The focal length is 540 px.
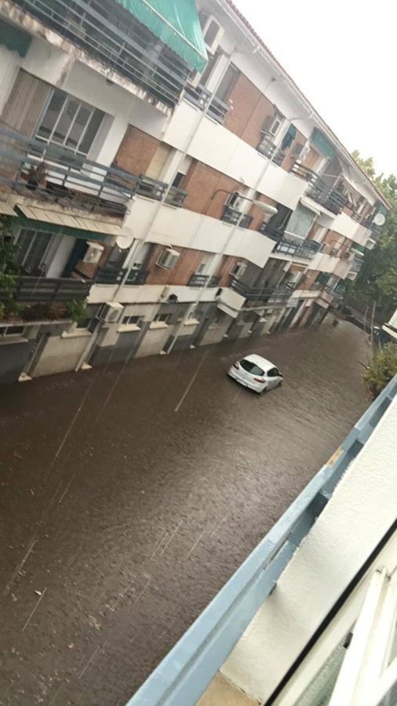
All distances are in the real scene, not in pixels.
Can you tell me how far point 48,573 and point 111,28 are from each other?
10.5 metres

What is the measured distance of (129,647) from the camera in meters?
9.33

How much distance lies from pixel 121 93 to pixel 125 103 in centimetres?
28

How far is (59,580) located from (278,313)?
26792 millimetres

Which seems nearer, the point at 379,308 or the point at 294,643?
the point at 294,643

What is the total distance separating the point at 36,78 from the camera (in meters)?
10.8

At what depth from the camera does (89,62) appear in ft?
35.6

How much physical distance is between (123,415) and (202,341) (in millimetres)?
9508

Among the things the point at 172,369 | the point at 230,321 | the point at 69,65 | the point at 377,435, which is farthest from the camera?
the point at 230,321

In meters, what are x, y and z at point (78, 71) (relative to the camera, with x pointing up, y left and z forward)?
(6.01, 2.57, 11.62)

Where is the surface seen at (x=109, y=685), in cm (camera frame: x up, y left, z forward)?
(-521, 140, 854)

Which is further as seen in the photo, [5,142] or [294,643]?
[5,142]

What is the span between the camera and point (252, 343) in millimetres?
30688

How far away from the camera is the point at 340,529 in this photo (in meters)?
2.15

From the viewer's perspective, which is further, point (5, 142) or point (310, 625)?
point (5, 142)

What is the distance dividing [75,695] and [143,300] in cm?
1275

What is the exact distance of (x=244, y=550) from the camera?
13250 millimetres

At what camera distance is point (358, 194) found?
35.6 metres

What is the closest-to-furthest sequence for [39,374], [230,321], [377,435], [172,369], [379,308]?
[377,435] < [39,374] < [172,369] < [230,321] < [379,308]

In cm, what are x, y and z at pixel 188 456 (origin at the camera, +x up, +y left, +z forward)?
(-307, 29, 1606)

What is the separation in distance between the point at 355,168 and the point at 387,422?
102 feet

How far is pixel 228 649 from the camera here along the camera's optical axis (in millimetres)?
1694

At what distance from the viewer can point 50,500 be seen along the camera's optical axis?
11.6m
